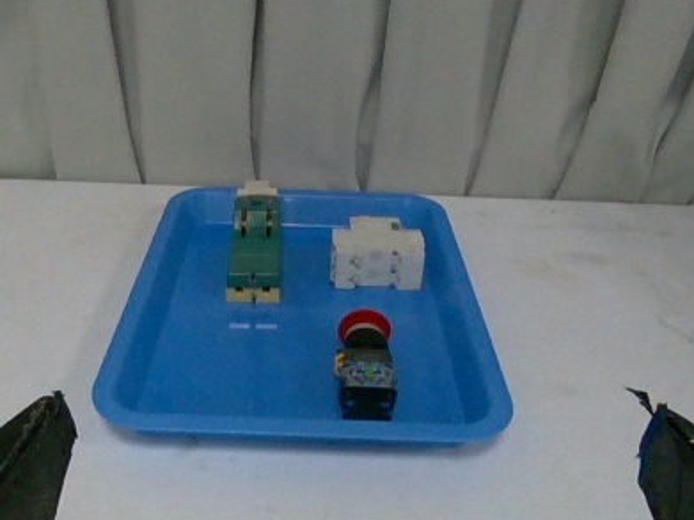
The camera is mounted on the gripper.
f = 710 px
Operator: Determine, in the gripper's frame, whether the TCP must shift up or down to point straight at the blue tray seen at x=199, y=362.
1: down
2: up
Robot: 1
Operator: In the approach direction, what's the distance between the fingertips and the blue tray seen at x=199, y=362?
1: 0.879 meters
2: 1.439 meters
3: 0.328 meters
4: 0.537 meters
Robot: 3
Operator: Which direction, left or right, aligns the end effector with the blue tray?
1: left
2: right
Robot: 1
